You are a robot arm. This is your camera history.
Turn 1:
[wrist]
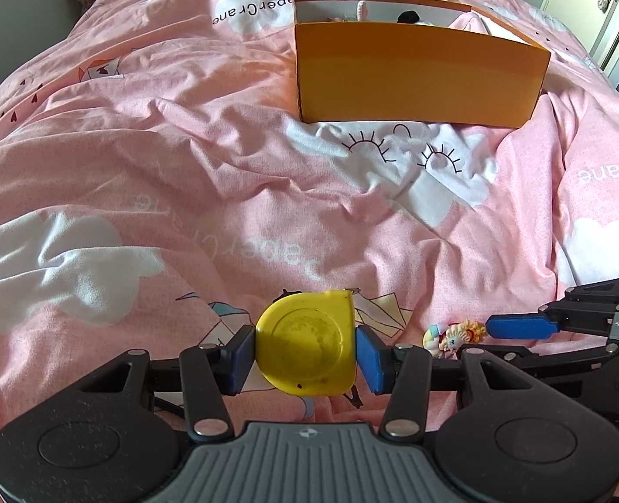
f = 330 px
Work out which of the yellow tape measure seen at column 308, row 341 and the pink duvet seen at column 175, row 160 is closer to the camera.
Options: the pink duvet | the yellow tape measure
the yellow tape measure
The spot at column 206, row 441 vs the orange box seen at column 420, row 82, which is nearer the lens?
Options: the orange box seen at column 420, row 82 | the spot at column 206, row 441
the spot at column 206, row 441
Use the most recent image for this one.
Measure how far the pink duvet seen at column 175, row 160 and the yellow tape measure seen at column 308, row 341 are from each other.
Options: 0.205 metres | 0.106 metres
0.205 metres
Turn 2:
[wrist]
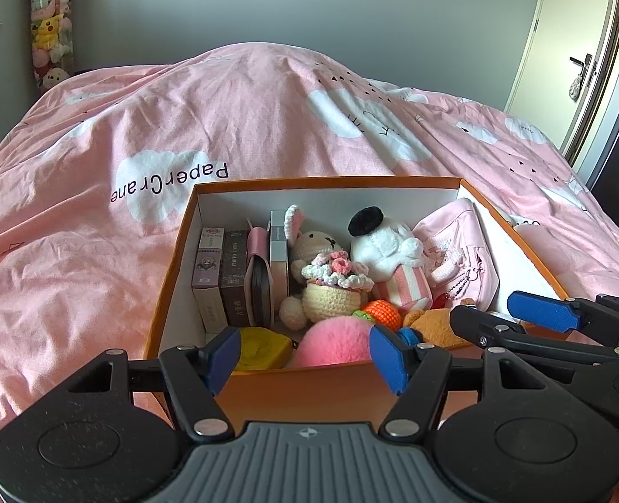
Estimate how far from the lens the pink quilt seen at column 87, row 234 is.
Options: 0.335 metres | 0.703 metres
0.335 metres
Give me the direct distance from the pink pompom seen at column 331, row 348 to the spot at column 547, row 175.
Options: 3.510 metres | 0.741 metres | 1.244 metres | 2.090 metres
0.741 metres
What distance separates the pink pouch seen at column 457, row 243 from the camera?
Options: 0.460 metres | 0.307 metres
0.307 metres
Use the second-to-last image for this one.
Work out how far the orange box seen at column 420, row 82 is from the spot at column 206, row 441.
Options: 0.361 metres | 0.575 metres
0.361 metres
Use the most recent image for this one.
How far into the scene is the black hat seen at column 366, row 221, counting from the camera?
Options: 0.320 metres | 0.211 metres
0.320 metres
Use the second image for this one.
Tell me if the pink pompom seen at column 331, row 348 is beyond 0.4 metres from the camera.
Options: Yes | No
No
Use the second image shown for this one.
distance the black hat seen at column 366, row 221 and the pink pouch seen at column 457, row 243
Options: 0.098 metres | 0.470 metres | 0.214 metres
0.098 metres
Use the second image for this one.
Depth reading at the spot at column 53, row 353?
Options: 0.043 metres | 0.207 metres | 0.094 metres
0.207 metres
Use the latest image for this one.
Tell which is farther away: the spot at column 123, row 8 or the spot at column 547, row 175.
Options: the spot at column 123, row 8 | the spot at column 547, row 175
the spot at column 123, row 8
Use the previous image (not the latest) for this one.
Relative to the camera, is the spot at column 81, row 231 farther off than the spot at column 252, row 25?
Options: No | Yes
No
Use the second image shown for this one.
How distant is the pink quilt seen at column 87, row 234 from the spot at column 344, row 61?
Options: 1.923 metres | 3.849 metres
1.923 metres
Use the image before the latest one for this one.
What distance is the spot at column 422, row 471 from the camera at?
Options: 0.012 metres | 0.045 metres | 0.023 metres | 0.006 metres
0.045 metres
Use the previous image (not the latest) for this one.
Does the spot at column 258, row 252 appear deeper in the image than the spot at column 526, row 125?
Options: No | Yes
No
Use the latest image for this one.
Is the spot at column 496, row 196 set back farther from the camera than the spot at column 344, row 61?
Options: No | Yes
No
